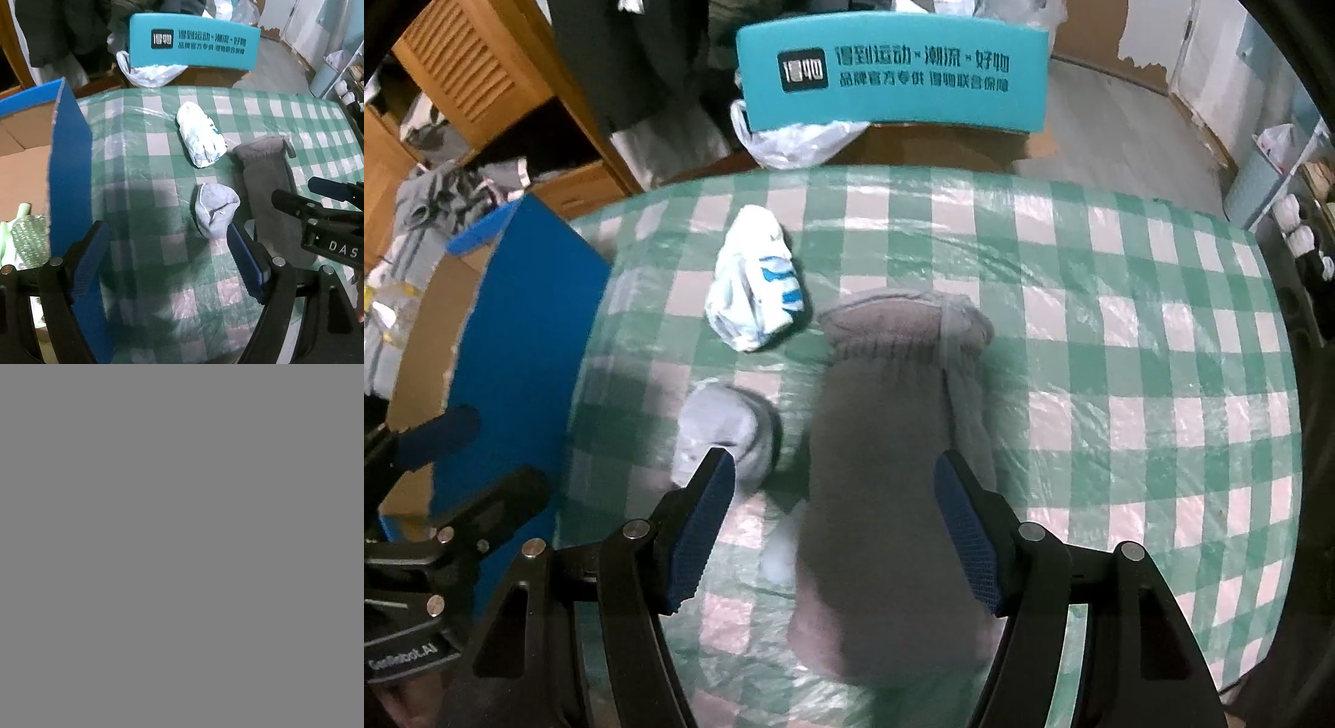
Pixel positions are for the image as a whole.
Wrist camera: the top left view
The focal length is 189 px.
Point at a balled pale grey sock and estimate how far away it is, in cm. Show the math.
Position in the image: (216, 210)
Edges: (200, 234), (222, 184)
Size in pixels = √((222 - 200)² + (234 - 184)²) = 55 px
True size ≈ 6.3 cm
Distance = focal length · true size / size in pixels = 189 · 6.3 / 55 = 21.6 cm
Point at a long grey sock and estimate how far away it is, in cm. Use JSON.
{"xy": [269, 186], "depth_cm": 21.0}
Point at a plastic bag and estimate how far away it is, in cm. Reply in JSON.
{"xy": [149, 73], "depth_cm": 40.2}
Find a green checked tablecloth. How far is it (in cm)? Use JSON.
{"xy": [276, 113], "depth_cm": 30.7}
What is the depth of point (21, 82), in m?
0.494
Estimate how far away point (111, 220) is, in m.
0.208
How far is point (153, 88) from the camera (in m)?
0.287
